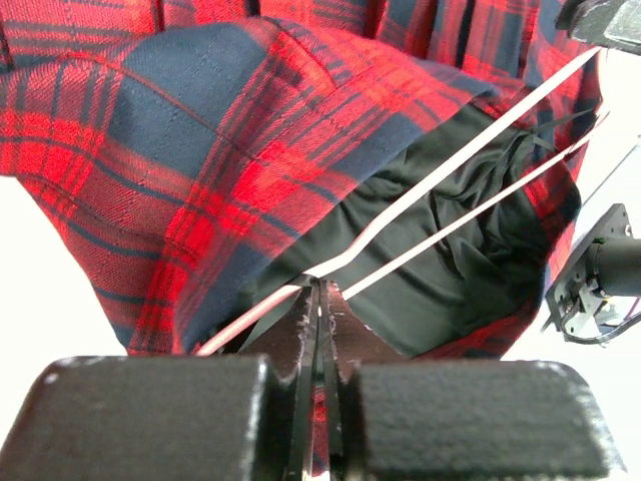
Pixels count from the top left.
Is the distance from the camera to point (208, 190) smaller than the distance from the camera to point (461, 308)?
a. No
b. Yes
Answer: b
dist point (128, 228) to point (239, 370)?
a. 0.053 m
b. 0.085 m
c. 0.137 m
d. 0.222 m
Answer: c
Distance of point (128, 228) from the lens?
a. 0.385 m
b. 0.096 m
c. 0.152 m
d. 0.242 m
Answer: c
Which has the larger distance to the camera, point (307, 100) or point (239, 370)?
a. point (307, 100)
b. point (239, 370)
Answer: a
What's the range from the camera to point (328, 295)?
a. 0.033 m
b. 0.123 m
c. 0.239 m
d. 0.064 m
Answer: b
